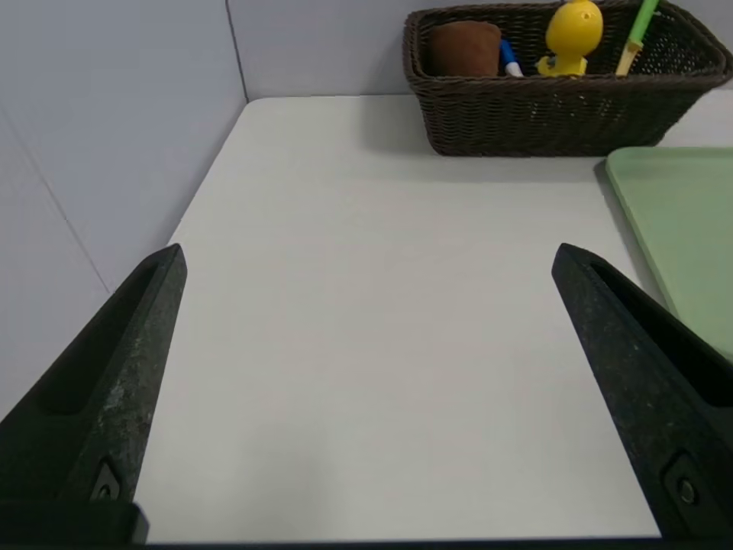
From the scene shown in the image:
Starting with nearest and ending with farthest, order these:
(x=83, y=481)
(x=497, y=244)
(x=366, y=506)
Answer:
(x=83, y=481) < (x=366, y=506) < (x=497, y=244)

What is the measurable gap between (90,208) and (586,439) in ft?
1.263

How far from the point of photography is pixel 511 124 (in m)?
0.503

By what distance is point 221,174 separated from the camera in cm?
55.2

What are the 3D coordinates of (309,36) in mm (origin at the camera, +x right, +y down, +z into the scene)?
(-74, -308, 628)

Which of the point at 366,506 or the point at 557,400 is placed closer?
the point at 366,506

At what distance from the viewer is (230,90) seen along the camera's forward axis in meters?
0.629

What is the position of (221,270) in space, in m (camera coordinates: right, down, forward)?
(-0.133, -0.005, 0.440)

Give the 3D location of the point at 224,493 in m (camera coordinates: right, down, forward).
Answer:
(-0.087, 0.134, 0.297)

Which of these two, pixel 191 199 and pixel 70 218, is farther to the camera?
pixel 191 199

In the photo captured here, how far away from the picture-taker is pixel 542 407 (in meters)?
0.333

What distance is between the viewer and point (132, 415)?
8.4 cm

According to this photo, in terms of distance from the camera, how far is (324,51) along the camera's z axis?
640 millimetres

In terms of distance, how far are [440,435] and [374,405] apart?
47mm

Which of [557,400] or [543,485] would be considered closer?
[543,485]

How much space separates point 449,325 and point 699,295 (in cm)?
19.1

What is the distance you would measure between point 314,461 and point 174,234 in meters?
0.281

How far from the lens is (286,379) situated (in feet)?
1.165

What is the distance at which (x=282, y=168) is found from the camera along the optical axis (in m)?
0.553

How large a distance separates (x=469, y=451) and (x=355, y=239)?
21.8cm

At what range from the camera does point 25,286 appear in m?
0.303

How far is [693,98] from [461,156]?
211mm

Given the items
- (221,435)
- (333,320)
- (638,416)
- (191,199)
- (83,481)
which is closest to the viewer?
(83,481)
